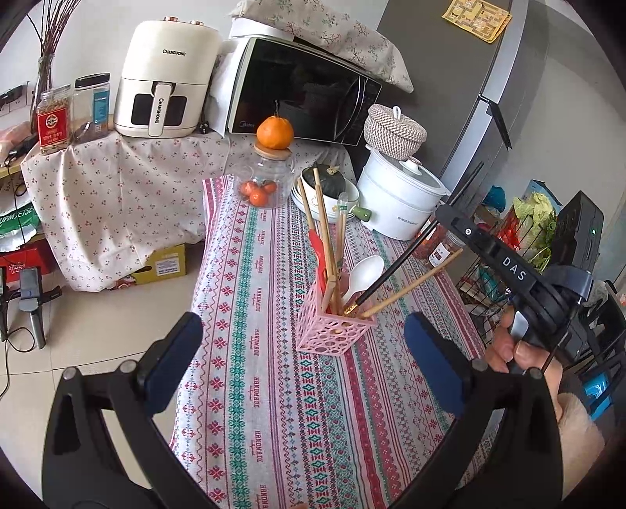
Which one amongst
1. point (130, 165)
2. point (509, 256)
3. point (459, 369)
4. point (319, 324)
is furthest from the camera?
point (130, 165)

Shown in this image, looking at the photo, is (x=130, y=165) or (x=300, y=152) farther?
(x=300, y=152)

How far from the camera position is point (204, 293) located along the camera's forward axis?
1.084 ft

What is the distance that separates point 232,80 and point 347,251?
1.530 ft

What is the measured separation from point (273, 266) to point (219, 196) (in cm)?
29.6

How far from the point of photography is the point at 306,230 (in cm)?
51.6

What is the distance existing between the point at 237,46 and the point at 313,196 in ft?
1.365

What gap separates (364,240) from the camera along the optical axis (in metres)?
0.565

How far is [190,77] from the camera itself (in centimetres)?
39.7

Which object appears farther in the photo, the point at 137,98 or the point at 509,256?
the point at 137,98

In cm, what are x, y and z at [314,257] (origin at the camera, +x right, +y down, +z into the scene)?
(2.3, 2.0, 46.2)

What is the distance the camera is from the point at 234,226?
1.483ft

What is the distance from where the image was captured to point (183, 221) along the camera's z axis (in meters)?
0.636

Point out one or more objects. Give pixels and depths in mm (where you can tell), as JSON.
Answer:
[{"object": "red-handled utensil", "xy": [318, 255]}, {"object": "white lidded pot", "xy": [399, 200], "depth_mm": 522}, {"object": "pink perforated holder", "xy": [333, 327], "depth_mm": 269}, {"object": "white spoon", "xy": [364, 274], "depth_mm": 295}, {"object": "dark squash", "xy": [327, 182]}, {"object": "patterned tablecloth", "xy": [274, 411], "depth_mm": 235}]

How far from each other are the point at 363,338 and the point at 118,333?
0.604 meters

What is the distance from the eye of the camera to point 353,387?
28.7 cm

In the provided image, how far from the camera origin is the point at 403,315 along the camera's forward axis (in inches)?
16.54

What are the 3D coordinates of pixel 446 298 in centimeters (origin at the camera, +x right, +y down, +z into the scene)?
(35.0, 12.7, 49.9)
